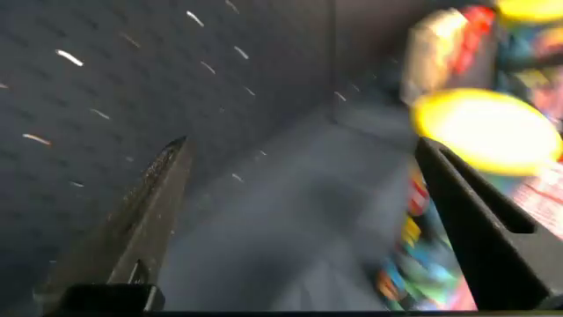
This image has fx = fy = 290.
[INFO] the spot at pixel [508, 226] z distance from camera: 85 mm
[INFO] the spot at pixel [242, 99]-the spot at pixel [79, 142] closer to camera: The spot at pixel [79, 142]
[INFO] more distant of the spot at pixel [405, 173] / the spot at pixel [312, 118]: The spot at pixel [312, 118]
[INFO] range to the spot at pixel [17, 15]: 219 mm
[INFO] the spot at pixel [550, 298] range from camera: 63 mm
